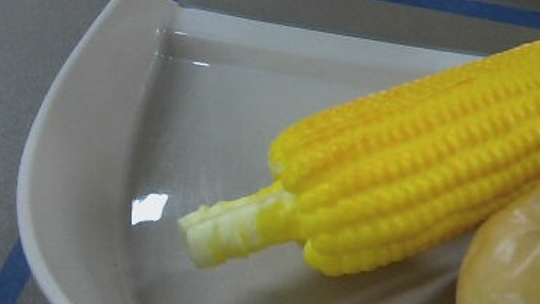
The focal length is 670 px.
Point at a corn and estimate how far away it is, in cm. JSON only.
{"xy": [397, 170], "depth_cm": 18.4}
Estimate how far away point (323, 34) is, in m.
0.273
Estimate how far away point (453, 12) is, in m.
0.288
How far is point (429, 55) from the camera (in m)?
0.268
